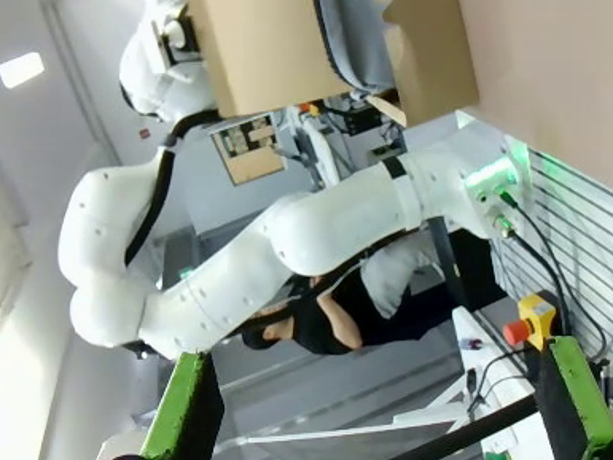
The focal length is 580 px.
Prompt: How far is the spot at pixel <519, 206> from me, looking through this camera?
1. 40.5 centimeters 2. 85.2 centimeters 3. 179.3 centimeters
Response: 2. 85.2 centimeters

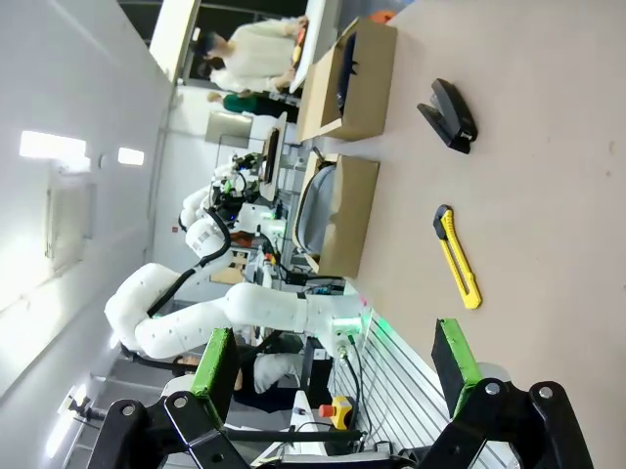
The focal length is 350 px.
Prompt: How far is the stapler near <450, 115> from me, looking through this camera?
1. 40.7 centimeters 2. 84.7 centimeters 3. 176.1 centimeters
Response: 1. 40.7 centimeters

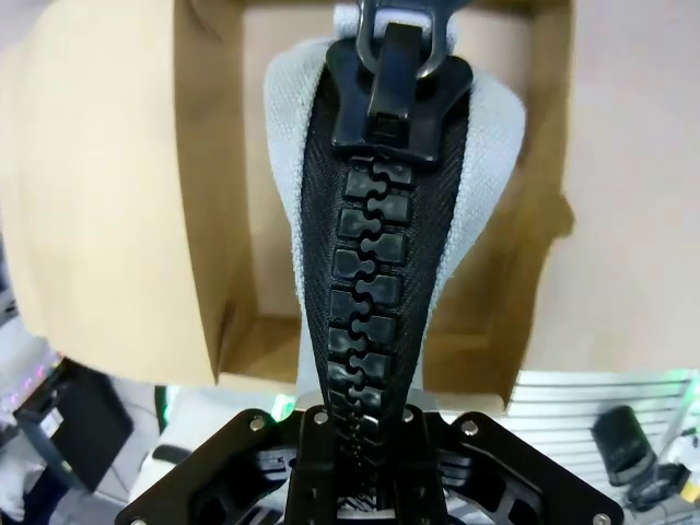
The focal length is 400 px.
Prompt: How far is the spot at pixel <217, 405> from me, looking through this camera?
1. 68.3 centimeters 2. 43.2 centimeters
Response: 2. 43.2 centimeters

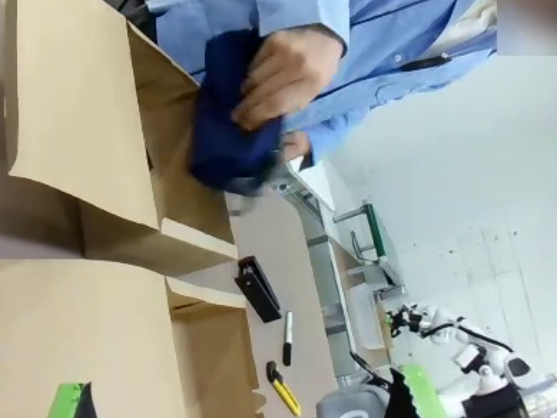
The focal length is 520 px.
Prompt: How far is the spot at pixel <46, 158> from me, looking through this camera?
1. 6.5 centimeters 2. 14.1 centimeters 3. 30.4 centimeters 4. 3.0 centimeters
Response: 3. 30.4 centimeters

